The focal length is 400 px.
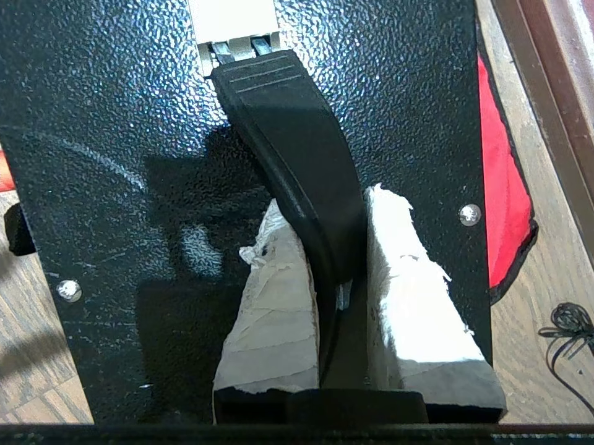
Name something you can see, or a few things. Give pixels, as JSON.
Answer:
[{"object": "black speckled box", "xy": [106, 155]}]

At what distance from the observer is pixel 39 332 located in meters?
0.402

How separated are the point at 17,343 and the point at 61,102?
396 mm

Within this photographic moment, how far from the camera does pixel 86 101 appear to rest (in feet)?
0.360

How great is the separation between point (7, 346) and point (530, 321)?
57.9cm

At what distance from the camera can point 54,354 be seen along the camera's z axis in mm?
405

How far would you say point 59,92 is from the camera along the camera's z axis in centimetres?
11.0

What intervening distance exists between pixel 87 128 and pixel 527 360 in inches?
20.83

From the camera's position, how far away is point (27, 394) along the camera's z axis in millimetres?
404

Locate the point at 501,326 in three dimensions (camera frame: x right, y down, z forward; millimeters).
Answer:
(243, 124, 466)

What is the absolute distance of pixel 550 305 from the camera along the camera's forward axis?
47.8 centimetres

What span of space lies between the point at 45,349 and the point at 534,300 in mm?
551

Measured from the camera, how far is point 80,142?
0.365 ft

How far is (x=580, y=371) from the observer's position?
0.484 m

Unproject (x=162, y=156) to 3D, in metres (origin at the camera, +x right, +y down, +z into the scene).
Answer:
(-0.039, -0.019, 0.115)
